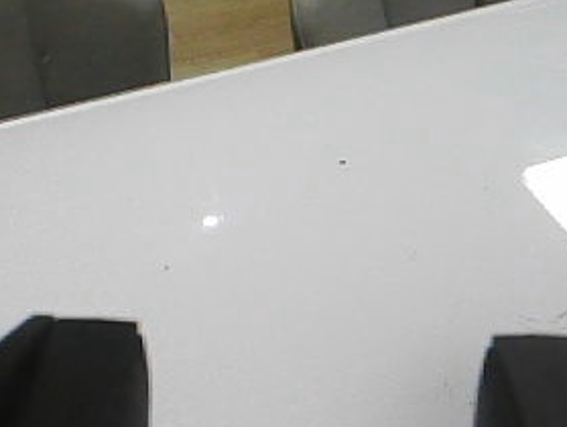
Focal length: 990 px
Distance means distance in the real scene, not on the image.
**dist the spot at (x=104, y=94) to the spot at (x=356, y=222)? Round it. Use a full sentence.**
A straight line from the spot at (x=104, y=94) to the spot at (x=356, y=222) would be 47 centimetres long.

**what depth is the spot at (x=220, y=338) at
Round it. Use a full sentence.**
The camera sees the spot at (x=220, y=338) at a depth of 62 centimetres.

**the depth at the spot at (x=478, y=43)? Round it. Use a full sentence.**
The z-distance from the camera to the spot at (x=478, y=43) is 89 centimetres.

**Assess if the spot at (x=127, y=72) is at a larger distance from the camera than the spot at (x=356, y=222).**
Yes

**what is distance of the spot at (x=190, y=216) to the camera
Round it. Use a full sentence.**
The distance between the lens and the spot at (x=190, y=216) is 73 centimetres.

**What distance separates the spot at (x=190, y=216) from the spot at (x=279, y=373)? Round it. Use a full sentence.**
The distance separating the spot at (x=190, y=216) and the spot at (x=279, y=373) is roughly 17 centimetres.

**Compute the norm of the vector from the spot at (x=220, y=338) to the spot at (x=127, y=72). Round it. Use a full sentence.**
The distance of the spot at (x=220, y=338) from the spot at (x=127, y=72) is about 51 centimetres.

